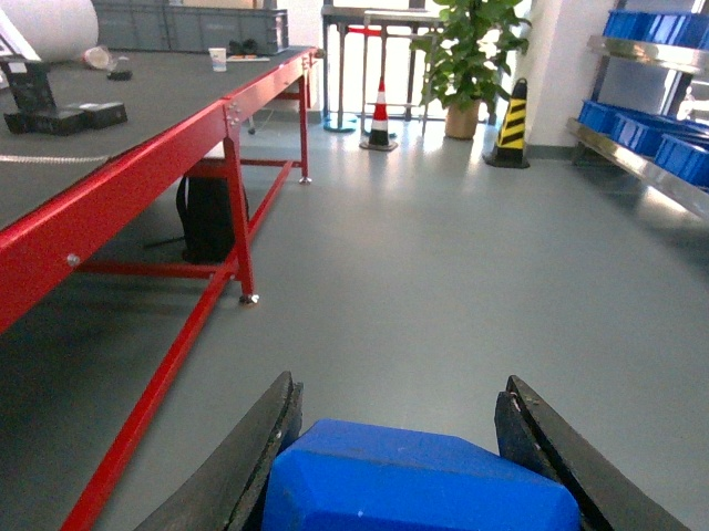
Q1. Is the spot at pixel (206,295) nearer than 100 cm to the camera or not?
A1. no

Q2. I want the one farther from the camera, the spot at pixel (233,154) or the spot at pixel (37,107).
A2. the spot at pixel (233,154)

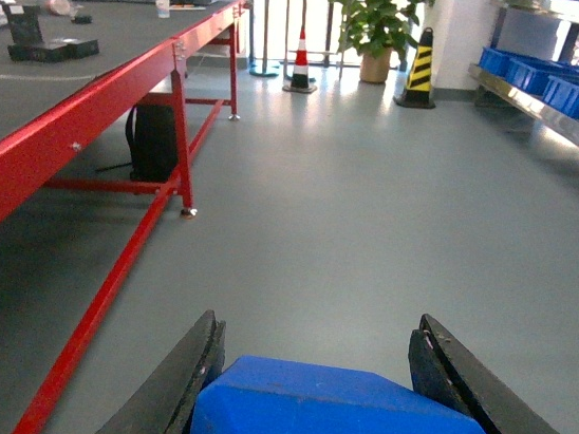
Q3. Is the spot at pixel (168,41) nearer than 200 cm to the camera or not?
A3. yes

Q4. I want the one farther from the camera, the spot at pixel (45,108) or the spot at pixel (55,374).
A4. the spot at pixel (55,374)

